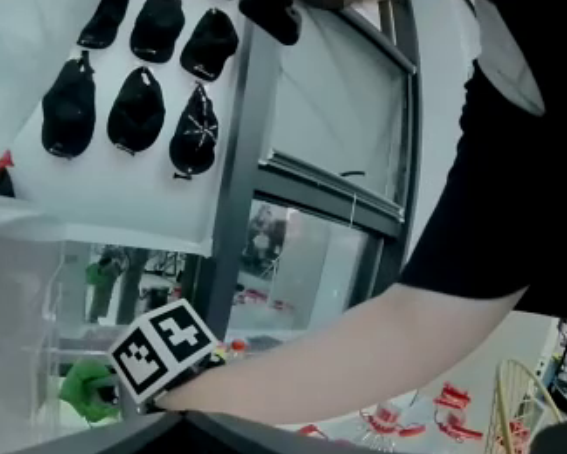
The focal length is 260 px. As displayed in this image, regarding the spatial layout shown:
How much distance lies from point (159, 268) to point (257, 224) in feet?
1.192

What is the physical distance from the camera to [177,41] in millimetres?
690

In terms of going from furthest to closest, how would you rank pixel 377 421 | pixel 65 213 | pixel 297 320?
pixel 297 320
pixel 377 421
pixel 65 213

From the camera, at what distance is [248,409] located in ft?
0.671

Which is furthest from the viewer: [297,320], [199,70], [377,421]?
[297,320]

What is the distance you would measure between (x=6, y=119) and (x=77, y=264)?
0.677 meters

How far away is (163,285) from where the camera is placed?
803 mm

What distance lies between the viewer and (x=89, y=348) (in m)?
0.589

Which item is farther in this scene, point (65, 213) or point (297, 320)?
point (297, 320)

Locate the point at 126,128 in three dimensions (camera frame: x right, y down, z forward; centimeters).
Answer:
(-36.7, -26.6, 57.5)

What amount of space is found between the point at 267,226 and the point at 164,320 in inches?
29.22

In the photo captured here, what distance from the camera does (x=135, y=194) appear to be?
0.638 metres

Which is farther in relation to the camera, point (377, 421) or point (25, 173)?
point (377, 421)

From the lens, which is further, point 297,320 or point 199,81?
point 297,320

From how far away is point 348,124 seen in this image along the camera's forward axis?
41.58 inches

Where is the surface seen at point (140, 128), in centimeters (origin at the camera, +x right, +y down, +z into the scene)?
(-33.5, -26.4, 59.1)

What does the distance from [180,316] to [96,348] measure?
65.4cm

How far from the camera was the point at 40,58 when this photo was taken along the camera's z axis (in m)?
0.130

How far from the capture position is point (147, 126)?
1.975 ft

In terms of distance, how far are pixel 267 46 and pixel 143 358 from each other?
0.899 meters

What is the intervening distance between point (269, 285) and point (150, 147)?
629mm

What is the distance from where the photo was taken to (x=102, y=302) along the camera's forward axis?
0.679 meters

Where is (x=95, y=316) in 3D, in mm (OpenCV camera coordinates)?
(-597, 283, 666)
